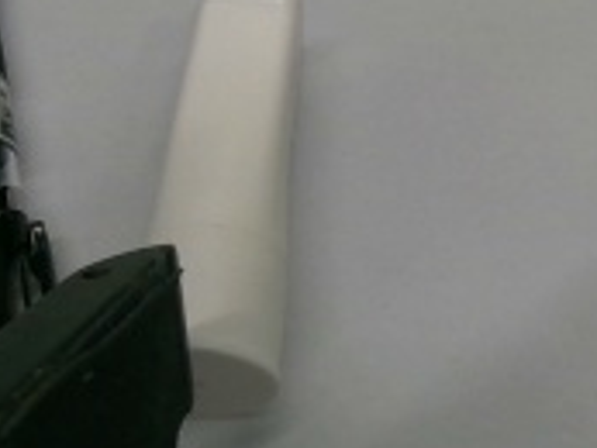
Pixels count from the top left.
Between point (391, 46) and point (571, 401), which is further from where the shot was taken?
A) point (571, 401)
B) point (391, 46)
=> B
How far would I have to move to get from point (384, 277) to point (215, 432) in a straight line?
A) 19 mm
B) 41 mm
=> B
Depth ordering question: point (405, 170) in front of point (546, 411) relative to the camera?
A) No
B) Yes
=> A
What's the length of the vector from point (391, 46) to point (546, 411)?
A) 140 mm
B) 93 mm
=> B
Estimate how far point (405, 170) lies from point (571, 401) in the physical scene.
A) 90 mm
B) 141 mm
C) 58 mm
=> C
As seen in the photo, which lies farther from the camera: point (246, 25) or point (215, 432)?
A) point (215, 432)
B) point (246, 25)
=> B
